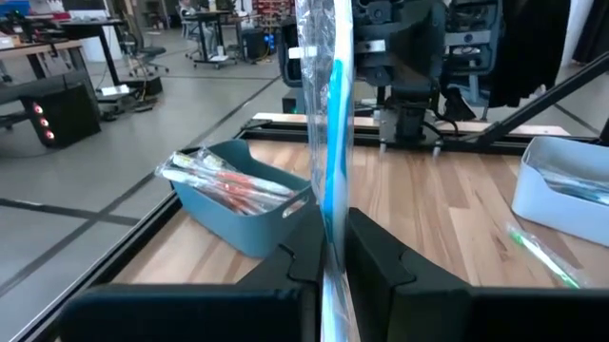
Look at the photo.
(1) how far away is pixel 476,266 from the camera in this shot
In millimeters, please.
Solution: 365 mm
(2) How much distance lies between pixel 53,137 and pixel 134,152, point to point (millimeters)?
Solution: 787 mm
(3) distance camera pixel 326,212
In millimeters, please.
Solution: 96 mm
